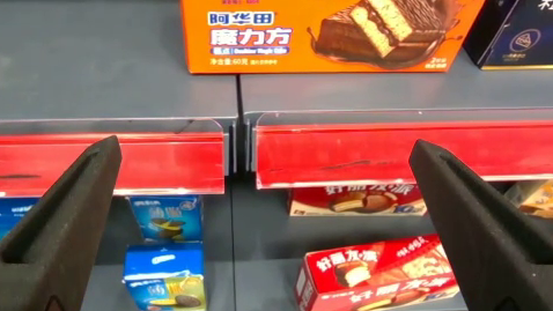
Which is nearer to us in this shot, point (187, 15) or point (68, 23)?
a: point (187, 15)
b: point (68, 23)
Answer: a
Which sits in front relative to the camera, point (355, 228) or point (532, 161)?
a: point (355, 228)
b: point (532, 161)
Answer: b
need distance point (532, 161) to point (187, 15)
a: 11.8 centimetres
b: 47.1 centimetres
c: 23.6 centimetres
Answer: c
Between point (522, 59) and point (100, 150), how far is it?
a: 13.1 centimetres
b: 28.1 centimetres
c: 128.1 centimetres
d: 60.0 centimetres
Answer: b
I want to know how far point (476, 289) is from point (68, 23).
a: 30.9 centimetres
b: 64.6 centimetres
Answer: a
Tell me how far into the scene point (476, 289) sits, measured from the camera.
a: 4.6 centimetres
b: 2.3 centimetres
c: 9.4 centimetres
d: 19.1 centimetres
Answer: c
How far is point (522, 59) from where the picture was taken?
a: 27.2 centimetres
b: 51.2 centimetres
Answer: a
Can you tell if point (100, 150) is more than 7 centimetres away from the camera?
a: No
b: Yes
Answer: b
